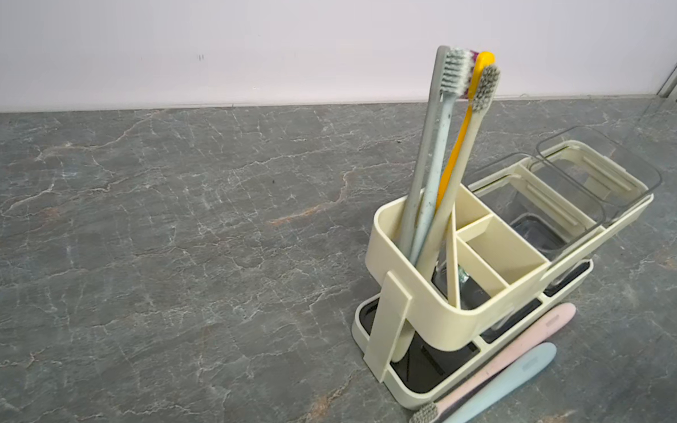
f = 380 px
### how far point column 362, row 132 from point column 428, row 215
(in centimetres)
26.4 centimetres

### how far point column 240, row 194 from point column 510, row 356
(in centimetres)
27.8 centimetres

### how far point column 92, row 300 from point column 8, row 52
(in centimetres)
30.8 centimetres

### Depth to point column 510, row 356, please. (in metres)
About 0.281 metres.

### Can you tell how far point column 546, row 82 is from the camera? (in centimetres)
Looks like 62.1 centimetres.

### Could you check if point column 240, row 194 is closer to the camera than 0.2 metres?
No

